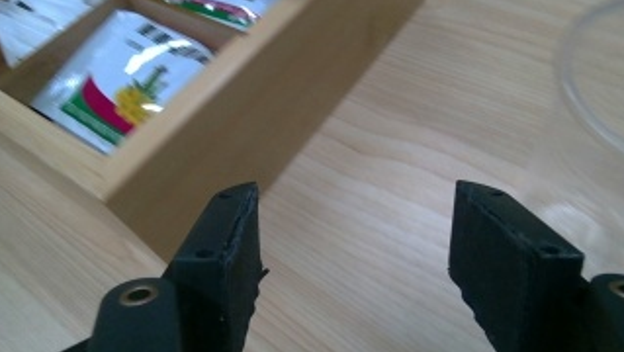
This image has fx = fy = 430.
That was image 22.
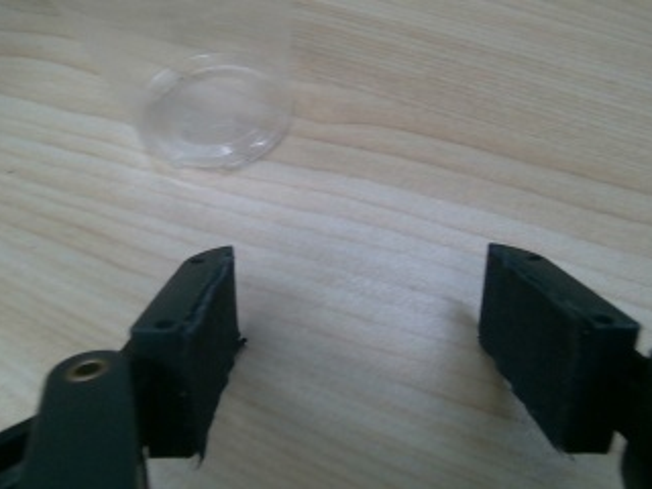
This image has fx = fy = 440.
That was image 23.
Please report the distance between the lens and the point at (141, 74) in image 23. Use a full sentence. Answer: Relative to the camera, the point at (141, 74) in image 23 sits at a depth of 0.142 m.
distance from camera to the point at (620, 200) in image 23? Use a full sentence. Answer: The point at (620, 200) in image 23 sits 0.128 m from the camera.
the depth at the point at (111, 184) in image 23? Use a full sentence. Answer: From where the picture was taken, the point at (111, 184) in image 23 is about 0.130 m away.
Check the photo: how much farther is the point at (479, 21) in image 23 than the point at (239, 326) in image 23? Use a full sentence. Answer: The range offset of the point at (479, 21) in image 23 beyond the point at (239, 326) in image 23 is 0.060 m.
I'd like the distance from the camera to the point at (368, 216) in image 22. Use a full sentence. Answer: The point at (368, 216) in image 22 lies at roughly 0.197 m from the camera.
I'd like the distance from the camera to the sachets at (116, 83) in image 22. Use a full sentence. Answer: The distance between the lens and the sachets at (116, 83) in image 22 is 0.167 m.
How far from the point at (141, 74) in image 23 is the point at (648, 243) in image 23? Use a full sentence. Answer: The actual distance between the point at (648, 243) in image 23 and the point at (141, 74) in image 23 is close to 0.159 m.
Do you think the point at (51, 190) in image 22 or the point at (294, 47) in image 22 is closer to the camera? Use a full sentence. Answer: Depth-wise, of the point at (51, 190) in image 22 and the point at (294, 47) in image 22, the nearer is the point at (294, 47) in image 22.
